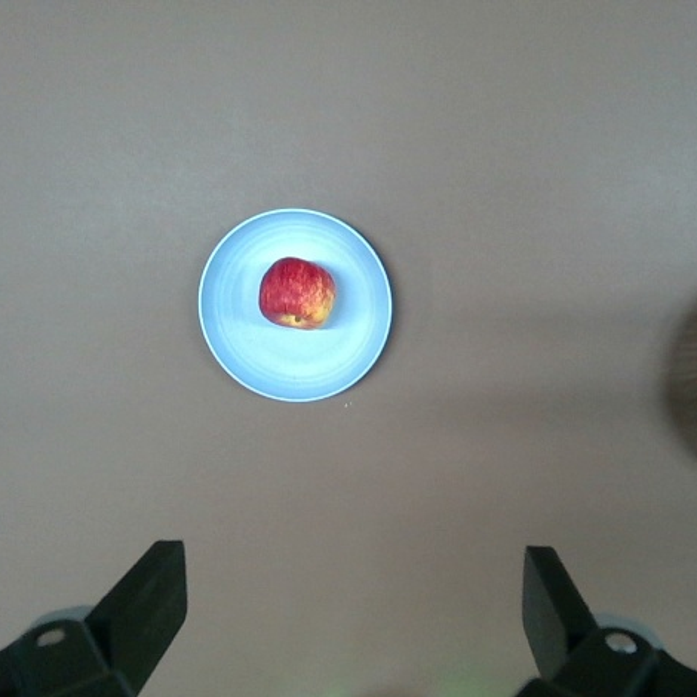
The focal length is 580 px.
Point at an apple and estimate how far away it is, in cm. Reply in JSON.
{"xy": [295, 289], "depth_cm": 52.8}
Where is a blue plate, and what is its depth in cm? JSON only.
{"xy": [279, 362], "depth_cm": 61.4}
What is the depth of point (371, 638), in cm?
68.7
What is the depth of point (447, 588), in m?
0.675
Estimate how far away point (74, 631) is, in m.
0.107
